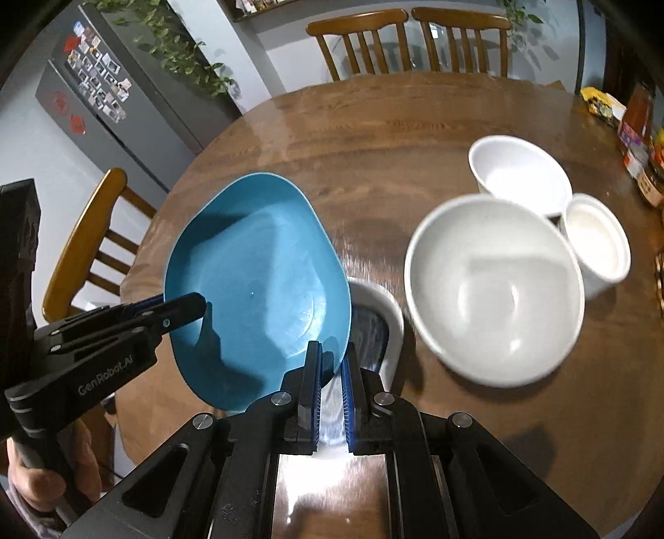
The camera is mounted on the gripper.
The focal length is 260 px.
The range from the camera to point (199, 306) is one hundred fifty-five millimetres.
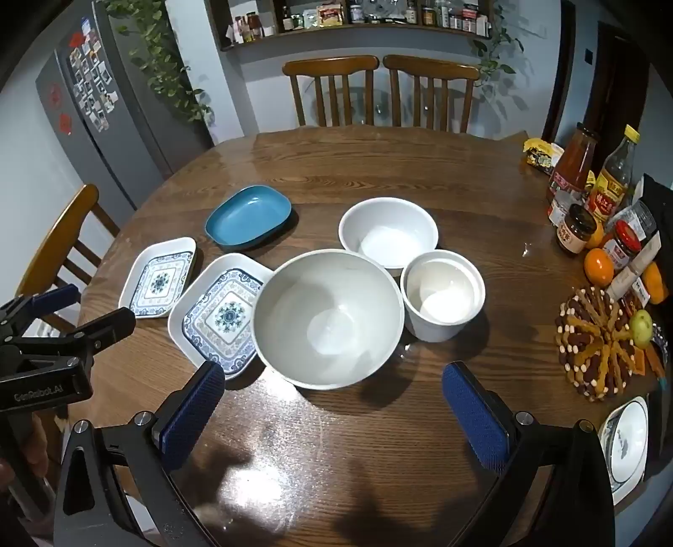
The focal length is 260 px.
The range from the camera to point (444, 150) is four hundred sixty-three millimetres.
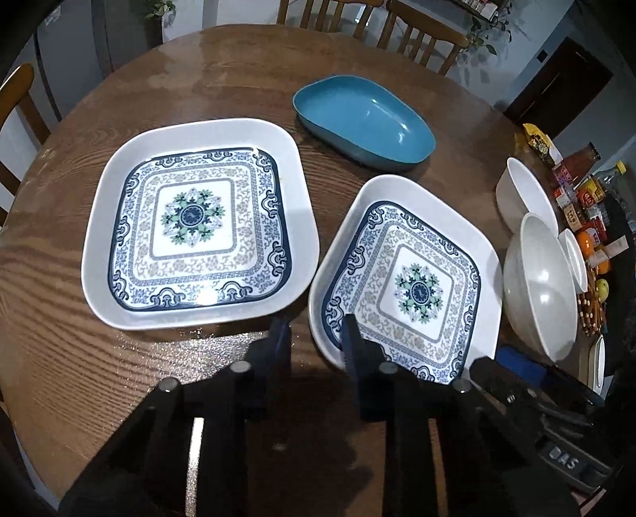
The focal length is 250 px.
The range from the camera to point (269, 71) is two hundred thirty millimetres.
